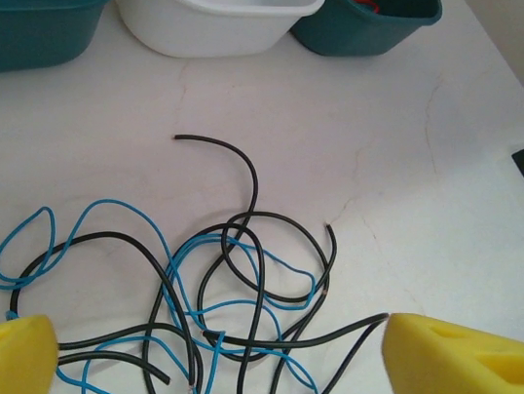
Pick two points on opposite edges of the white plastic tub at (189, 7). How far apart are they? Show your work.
Actual span ≈ 14.5 cm
Edge pixels: (119, 7), (319, 7)
Span in the image = 319 - 119 = 200 px
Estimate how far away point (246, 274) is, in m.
0.24
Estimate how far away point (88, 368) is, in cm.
18.7
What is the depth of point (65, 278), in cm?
19.9
